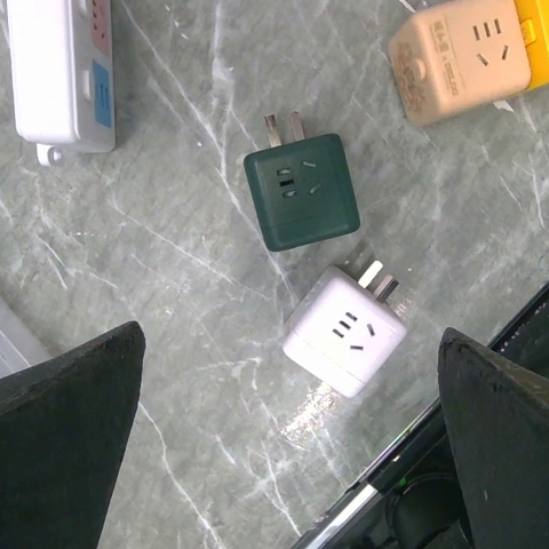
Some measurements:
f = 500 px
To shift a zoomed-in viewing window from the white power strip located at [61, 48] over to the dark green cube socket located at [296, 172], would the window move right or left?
right
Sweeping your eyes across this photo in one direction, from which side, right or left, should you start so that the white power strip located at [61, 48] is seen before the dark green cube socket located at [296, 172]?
left
